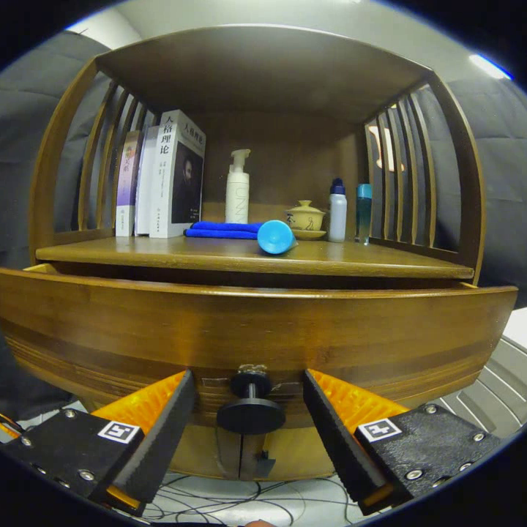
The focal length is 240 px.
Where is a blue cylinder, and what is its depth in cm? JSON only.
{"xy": [275, 236], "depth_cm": 20.2}
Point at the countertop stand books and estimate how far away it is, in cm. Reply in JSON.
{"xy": [171, 175], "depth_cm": 34.3}
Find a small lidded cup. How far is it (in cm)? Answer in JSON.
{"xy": [305, 217], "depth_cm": 40.6}
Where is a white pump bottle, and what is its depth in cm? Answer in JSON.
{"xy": [237, 189], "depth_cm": 41.6}
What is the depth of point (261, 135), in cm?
48.4
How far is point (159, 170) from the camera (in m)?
0.338
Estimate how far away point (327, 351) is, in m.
0.135
